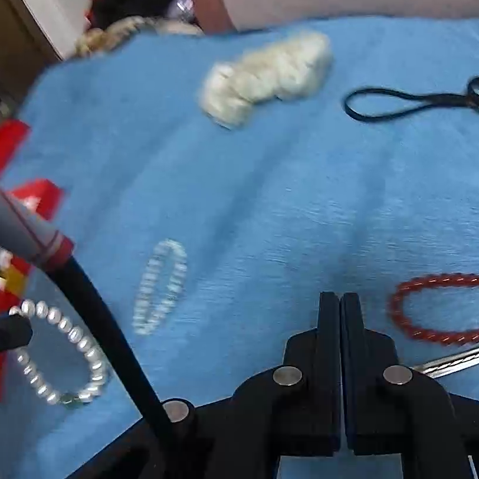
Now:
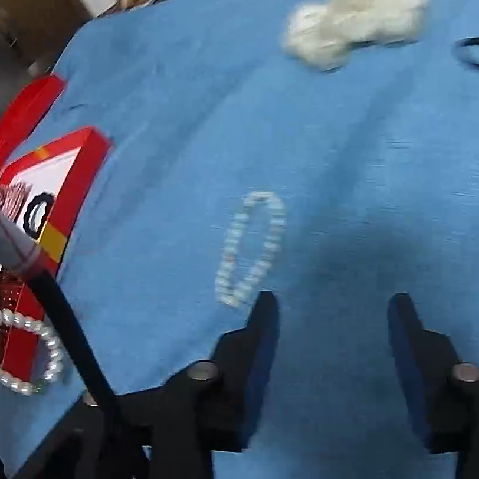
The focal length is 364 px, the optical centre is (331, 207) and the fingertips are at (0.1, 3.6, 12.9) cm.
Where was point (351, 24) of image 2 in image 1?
[252, 85]
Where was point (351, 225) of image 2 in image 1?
[236, 270]
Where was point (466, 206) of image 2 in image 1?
[329, 254]
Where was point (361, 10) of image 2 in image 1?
[262, 71]
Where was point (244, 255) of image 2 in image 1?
[155, 295]
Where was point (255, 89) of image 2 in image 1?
[175, 148]
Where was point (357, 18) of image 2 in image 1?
[256, 79]
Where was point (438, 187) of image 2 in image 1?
[309, 236]
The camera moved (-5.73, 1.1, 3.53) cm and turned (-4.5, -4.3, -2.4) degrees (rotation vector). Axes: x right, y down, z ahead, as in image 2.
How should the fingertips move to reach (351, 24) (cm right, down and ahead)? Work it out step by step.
Same point in image 1: (252, 85)
Lens distortion: too large to triangulate
Depth by eye: about 26.9 cm
Right of the camera: about 1.6 cm
Down from the camera: about -15.0 cm
From the fingertips = (right, down, depth) - fingertips = (1.6, -15.0, 26.9) - (0.1, 3.6, 12.9) = (1.5, -18.6, 14.0) cm
Between the fingers? no
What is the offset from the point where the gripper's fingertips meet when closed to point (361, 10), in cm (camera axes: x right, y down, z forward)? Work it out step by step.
Same point in image 1: (262, 71)
Lens distortion: too large to triangulate
Depth by eye: about 26.6 cm
Right of the camera: about 2.5 cm
Down from the camera: about -16.2 cm
From the fingertips = (right, down, depth) - fingertips = (2.5, -16.2, 26.6) - (0.1, 3.6, 12.9) = (2.4, -19.8, 13.7) cm
Between the fingers? no
